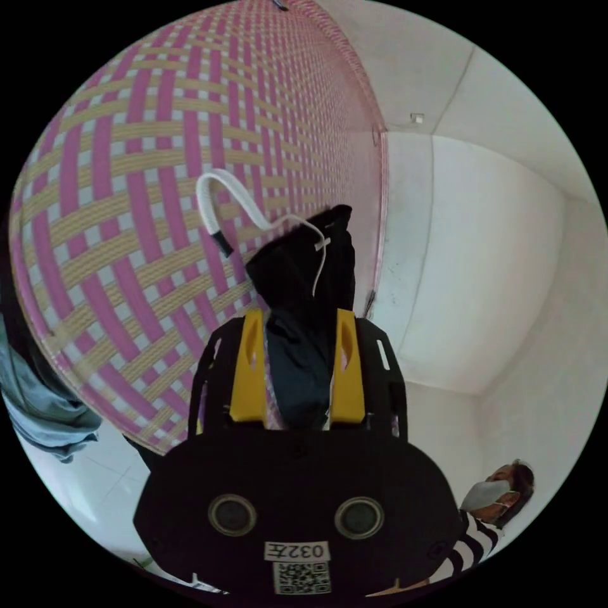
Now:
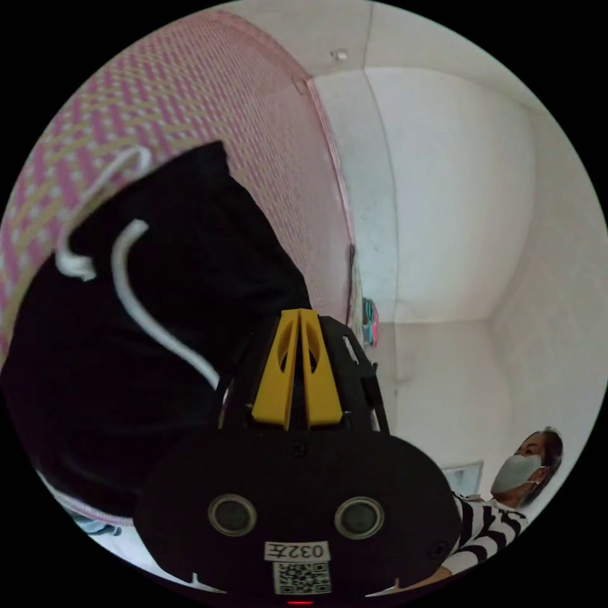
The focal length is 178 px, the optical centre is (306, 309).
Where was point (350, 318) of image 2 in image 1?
hidden
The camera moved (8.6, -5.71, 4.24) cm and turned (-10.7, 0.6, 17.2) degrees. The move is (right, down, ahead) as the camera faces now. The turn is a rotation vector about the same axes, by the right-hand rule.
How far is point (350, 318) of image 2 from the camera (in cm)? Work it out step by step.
Same point in image 1: hidden, so can't triangulate
Depth ≈ 117.5 cm
